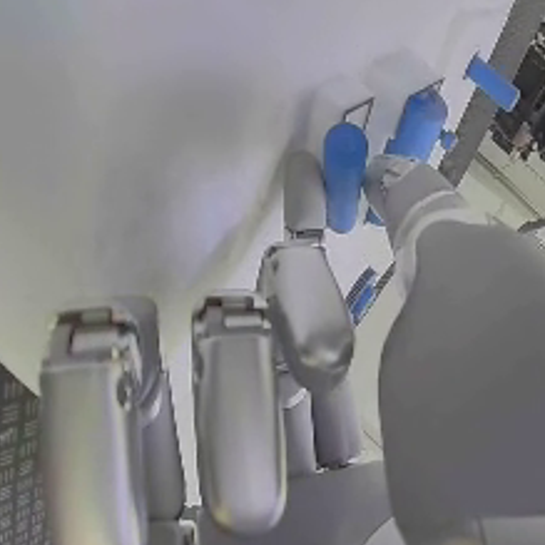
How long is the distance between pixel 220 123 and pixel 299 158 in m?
0.039

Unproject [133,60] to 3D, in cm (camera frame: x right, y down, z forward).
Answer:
(-3.1, -3.4, 6.3)

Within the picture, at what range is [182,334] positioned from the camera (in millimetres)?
134

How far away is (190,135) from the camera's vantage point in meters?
0.085

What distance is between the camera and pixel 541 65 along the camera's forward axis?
46.42 inches

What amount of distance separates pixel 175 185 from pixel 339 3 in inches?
2.61

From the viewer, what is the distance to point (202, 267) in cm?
12.1

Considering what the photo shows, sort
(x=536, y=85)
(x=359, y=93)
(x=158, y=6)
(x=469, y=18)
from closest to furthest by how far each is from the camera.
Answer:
(x=158, y=6) < (x=359, y=93) < (x=469, y=18) < (x=536, y=85)

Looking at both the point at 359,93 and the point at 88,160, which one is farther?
the point at 359,93

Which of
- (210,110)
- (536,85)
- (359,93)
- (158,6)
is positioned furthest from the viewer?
(536,85)

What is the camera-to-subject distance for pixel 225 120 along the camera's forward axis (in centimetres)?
9.1

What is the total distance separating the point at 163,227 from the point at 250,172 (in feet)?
0.106

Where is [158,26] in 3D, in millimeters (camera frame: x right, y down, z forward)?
(-26, -40, 62)

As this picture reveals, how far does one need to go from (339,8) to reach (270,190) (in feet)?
0.187

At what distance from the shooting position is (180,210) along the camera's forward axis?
0.321 feet

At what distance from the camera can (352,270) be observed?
0.290 meters

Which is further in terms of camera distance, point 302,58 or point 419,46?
point 419,46

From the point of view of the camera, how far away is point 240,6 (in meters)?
0.072

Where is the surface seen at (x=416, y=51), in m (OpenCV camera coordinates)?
(0.066, -0.089, 0.140)

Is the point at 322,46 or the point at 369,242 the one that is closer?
the point at 322,46

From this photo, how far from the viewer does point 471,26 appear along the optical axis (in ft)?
0.552

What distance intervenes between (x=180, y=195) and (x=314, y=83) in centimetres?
5.3

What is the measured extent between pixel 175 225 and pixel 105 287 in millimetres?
25
